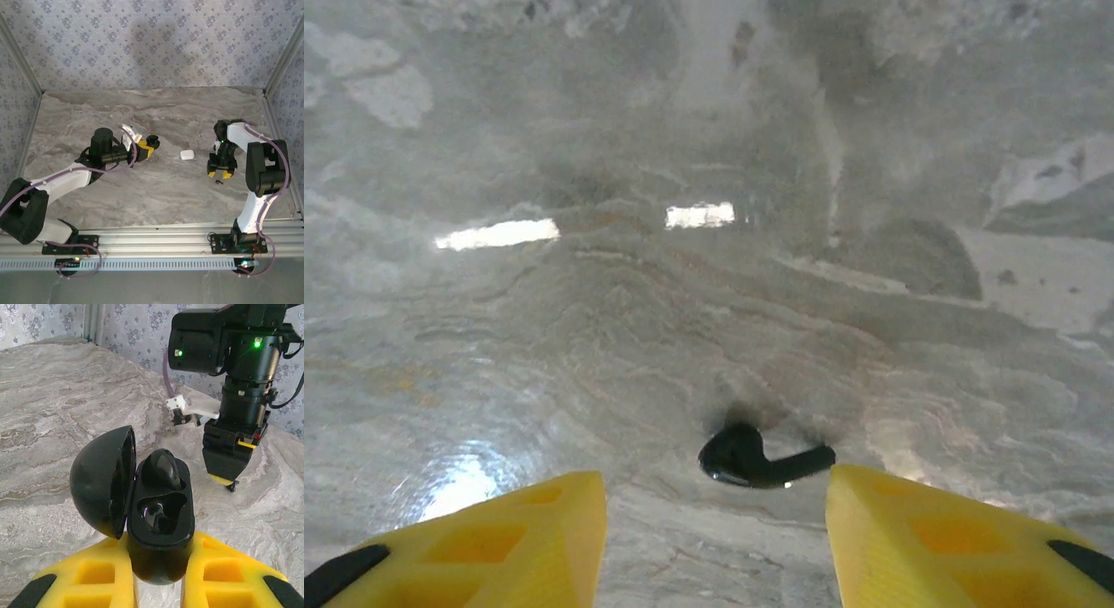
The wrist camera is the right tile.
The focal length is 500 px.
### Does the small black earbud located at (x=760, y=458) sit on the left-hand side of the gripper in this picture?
no

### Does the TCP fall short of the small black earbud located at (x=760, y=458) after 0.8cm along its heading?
yes

